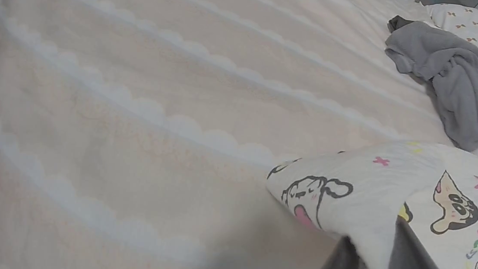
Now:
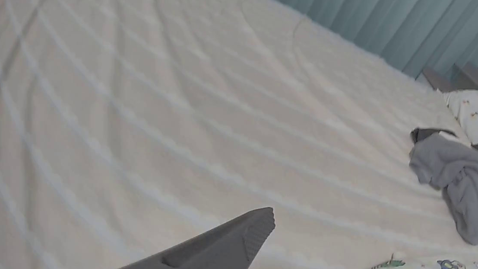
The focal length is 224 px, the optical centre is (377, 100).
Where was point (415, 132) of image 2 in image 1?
[394, 20]
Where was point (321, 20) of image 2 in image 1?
out of view
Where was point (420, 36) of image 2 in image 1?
out of view
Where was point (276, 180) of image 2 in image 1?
[182, 22]
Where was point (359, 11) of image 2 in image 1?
out of view
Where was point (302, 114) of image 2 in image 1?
out of view
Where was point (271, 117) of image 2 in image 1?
out of view
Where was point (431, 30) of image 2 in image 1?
out of view
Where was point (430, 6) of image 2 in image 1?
out of view
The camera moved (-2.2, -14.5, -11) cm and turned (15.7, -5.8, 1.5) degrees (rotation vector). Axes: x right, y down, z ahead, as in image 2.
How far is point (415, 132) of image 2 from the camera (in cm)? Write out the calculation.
Match in image 1: (394, 20)
Lens distortion: small
Corrected for the turn = (394, 20) rotated by (-15.7, 5.8, -1.5) degrees = (414, 83)
Disparity in y = 83 - 132 = -49 px
Pixels from centre = 83 - 100 = -17 px
Depth = (focal length * move down - pixels from centre * move ahead) / disparity = (224 * (-14.5) - (-17) * (-11)) / (-49) = (-3248 - 187) / (-49) = -3435 / (-49) = 70.1 cm
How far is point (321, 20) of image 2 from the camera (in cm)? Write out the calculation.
Match in image 1: out of view, so can't triangulate
Depth: about 136.6 cm
